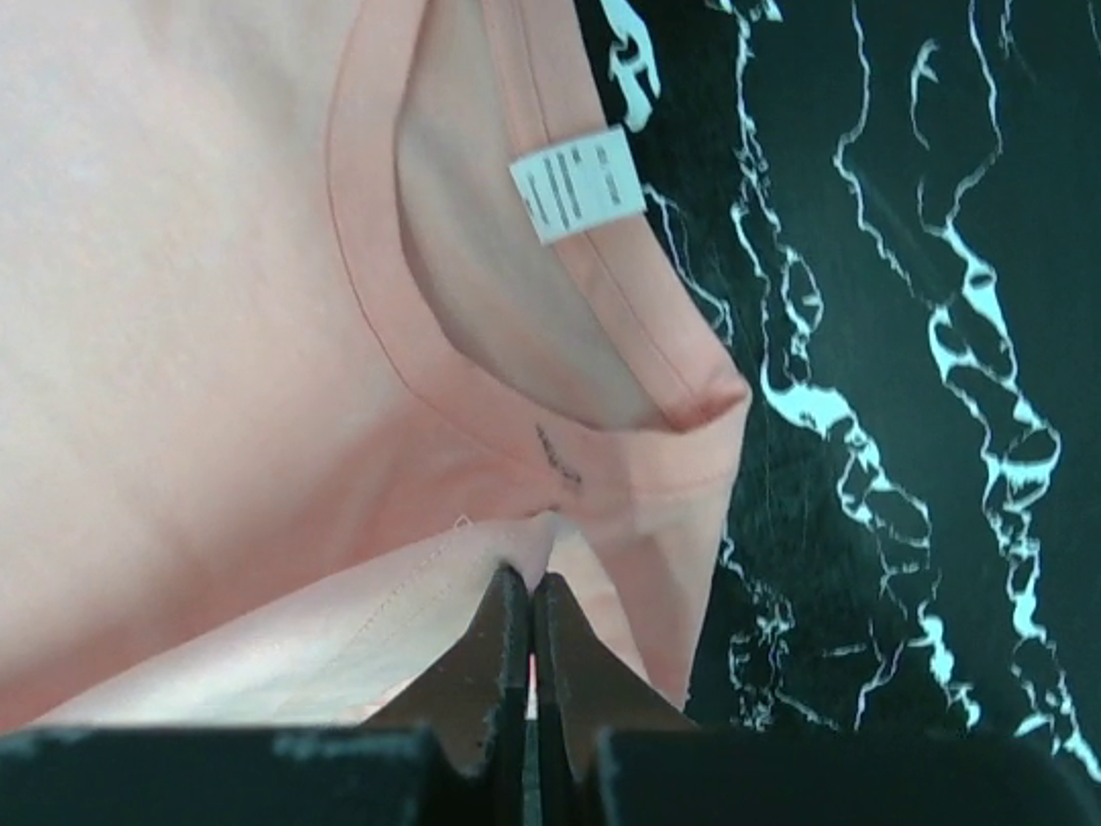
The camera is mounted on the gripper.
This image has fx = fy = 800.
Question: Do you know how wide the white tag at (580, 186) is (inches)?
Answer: It measures about 1.3 inches.

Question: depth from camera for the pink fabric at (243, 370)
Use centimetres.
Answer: Somewhere near 26.1 centimetres.

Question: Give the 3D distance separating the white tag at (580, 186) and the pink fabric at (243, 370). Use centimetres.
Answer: Best guess: 12.3 centimetres.

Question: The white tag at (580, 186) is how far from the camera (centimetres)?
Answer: About 23.1 centimetres from the camera.

